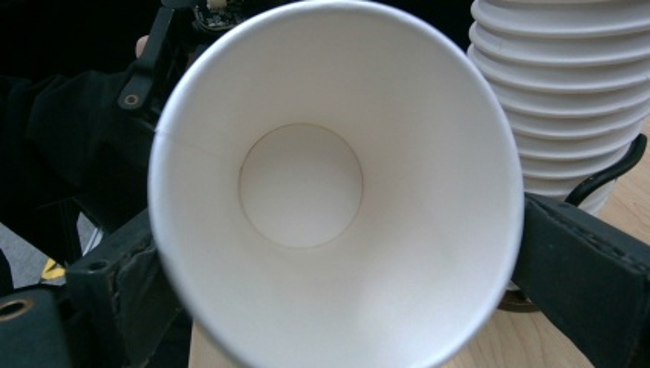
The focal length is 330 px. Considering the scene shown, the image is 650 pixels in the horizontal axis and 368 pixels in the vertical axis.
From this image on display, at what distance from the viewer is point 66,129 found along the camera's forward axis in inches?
13.18

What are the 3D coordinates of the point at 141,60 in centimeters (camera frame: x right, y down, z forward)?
(-7.6, -5.2, 13.9)

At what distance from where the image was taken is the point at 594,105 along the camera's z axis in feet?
0.478

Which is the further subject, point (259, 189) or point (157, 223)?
point (259, 189)

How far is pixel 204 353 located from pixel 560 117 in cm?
28.2

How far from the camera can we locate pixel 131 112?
0.437 feet

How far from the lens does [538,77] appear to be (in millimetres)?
148

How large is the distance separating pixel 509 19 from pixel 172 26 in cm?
15.1

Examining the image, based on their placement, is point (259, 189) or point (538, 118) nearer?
point (259, 189)

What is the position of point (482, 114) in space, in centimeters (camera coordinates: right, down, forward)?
(4.0, -1.8, 8.4)

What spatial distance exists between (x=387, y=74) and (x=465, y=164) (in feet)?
0.111

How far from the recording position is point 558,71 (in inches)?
5.62

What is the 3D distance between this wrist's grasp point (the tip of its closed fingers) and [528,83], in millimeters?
106

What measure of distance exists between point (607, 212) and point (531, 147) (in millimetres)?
200

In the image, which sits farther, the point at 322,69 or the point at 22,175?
the point at 22,175

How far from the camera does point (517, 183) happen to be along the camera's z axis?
78mm

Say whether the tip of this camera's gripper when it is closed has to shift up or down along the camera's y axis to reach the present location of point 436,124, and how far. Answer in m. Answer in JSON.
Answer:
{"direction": "up", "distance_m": 0.024}

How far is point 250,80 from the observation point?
85 millimetres

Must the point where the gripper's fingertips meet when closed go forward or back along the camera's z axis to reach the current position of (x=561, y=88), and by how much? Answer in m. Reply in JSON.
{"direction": "forward", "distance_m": 0.031}

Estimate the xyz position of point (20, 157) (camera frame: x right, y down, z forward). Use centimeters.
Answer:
(-30.7, -2.7, 33.4)

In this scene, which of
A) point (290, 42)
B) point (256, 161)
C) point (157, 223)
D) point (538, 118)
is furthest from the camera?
point (538, 118)

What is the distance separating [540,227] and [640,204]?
32.1 centimetres

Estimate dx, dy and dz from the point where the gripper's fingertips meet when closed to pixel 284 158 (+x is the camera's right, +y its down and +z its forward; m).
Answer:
(-0.024, -0.016, 0.013)

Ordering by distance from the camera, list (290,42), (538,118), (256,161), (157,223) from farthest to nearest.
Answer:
(538,118) → (256,161) → (290,42) → (157,223)

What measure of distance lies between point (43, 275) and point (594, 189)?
61.87 inches

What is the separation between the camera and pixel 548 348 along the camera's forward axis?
0.223m

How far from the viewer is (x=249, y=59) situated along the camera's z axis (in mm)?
72
